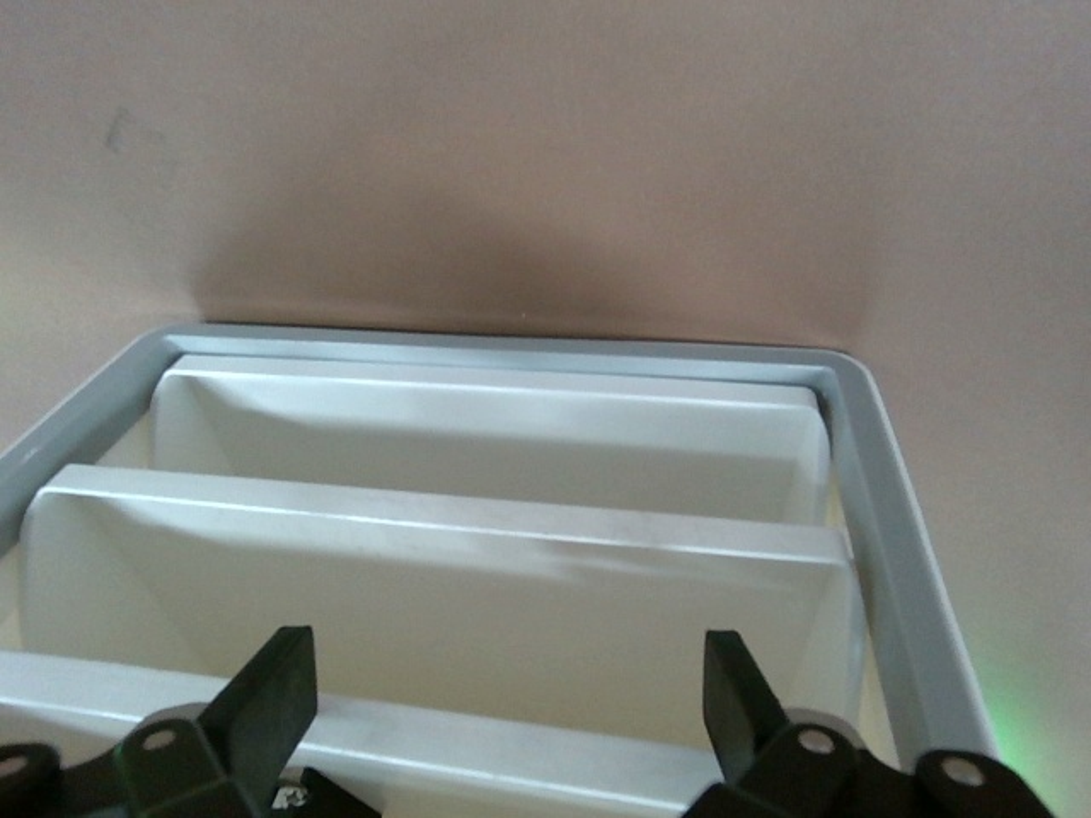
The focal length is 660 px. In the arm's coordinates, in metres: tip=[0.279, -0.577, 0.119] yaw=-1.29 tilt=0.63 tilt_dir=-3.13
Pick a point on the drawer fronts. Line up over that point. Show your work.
Drawer fronts: pixel (496, 447)
Spot straight below the gripper: (537, 551)
Gap right in the image ≈ -0.032 m
Gap up in the image ≈ -0.029 m (as if seen from straight overhead; perspective puts the point's pixel above the landing spot)
Image right, in the arm's axes = (cos(yaw), sin(yaw)) = (cos(-1.29), sin(-1.29)) = (0.277, -0.961)
Image up, in the arm's axes = (-sin(yaw), cos(yaw)) = (0.961, 0.277)
Move = gap right × image right + gap up × image up = -0.032 × (0.277, -0.961) + (-0.029) × (0.961, 0.277) = (-0.037, 0.023) m
Goal = tip + move = (0.279, -0.577) + (-0.037, 0.023) = (0.242, -0.554) m
Distance to move = √((-0.037)² + 0.023²) = 0.044 m
Lined up already (within 0.02 m)? 0.044 ≥ 0.02, so no
